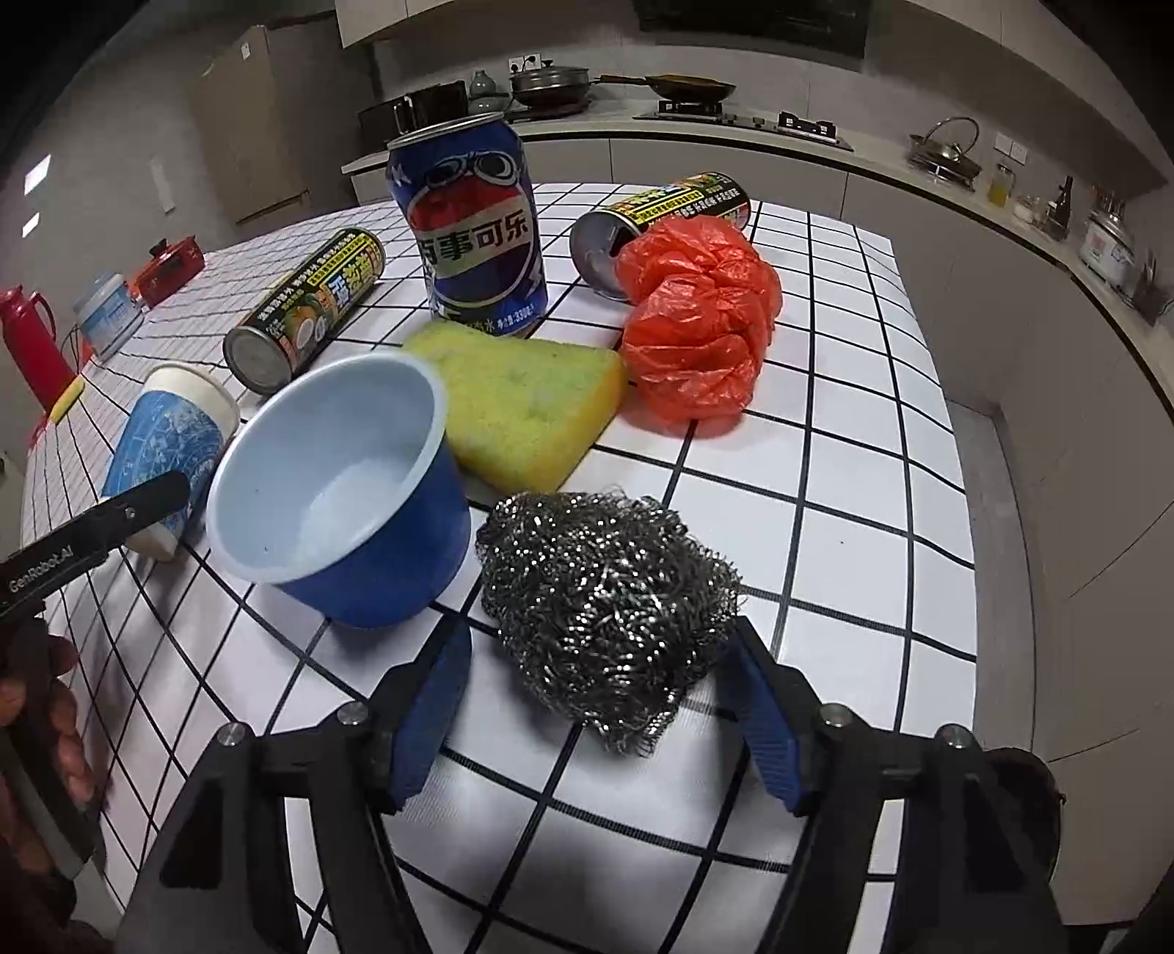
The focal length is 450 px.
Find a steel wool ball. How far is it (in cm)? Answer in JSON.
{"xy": [610, 610], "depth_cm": 8.8}
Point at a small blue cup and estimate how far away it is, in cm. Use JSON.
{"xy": [338, 485], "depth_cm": 15.8}
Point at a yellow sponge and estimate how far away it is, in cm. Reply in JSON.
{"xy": [529, 412], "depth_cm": 14.9}
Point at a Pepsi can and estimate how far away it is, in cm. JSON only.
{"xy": [474, 228], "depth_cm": 15.9}
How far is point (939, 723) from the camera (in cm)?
9.9
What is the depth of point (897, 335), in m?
0.209
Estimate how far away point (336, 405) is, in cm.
13.9
